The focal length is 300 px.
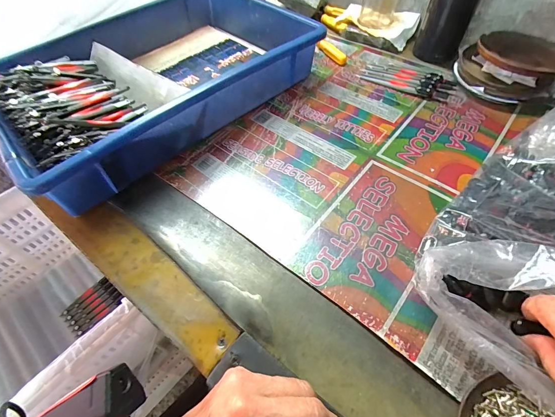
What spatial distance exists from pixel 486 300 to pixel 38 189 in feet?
1.32

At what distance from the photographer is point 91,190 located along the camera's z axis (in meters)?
0.31

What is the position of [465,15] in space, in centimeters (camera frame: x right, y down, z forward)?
(27.2, -28.0, 45.2)

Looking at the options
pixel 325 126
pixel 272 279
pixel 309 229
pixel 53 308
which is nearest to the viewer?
pixel 272 279

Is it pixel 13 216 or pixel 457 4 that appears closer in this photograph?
pixel 457 4

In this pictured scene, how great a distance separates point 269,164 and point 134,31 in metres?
0.34

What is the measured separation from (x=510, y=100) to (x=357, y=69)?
213 millimetres

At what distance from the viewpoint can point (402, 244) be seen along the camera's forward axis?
311 millimetres

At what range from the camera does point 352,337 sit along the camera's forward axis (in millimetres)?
260

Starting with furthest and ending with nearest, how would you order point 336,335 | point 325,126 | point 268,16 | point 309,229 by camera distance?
point 268,16 > point 325,126 > point 309,229 > point 336,335

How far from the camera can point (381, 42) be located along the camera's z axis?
52.0 cm

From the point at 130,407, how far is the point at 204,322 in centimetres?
9.4

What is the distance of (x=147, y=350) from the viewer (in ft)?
1.59

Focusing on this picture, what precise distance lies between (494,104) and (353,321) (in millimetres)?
375

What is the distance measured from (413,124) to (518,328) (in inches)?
10.46

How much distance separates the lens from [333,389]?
0.24 m

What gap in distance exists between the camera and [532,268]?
234 millimetres

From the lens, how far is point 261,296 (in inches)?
10.82

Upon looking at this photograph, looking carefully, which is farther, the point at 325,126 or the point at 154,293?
the point at 325,126

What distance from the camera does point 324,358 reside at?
24.9 cm

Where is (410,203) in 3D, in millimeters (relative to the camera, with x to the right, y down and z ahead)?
(145, -5, 338)

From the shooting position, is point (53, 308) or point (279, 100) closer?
point (279, 100)

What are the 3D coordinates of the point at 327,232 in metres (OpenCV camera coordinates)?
(0.051, 0.025, 0.318)
